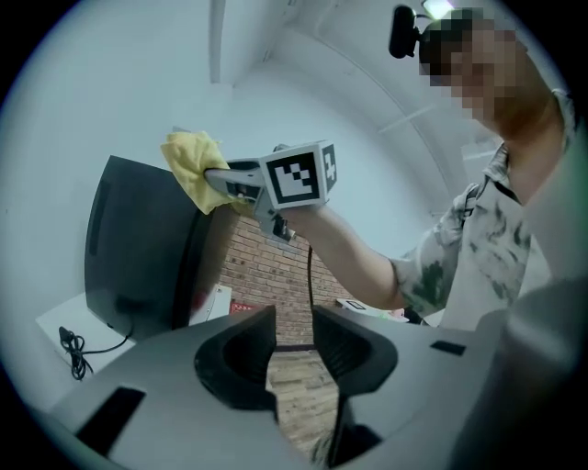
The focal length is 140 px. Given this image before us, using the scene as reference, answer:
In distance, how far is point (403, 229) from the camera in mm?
1882

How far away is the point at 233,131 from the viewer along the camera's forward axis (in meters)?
0.886

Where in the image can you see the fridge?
[138,247]

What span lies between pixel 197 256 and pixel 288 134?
1258 millimetres

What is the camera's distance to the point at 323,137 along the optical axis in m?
1.209

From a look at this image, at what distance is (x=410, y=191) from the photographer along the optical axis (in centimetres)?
195.7

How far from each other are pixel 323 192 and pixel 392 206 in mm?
2132

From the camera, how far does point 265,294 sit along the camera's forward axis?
1224mm

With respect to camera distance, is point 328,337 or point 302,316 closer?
point 328,337

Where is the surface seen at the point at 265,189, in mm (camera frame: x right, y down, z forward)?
(-35, -59, 167)

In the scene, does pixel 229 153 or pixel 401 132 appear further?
pixel 401 132

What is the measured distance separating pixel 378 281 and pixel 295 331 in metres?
1.513

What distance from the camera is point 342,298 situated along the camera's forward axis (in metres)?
1.579

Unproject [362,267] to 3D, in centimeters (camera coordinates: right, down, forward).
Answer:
(11.6, 5.3, 22.0)

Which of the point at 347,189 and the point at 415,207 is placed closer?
the point at 347,189

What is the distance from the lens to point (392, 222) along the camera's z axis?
5.703ft

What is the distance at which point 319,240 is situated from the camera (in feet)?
0.713

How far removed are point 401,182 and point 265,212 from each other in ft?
8.338
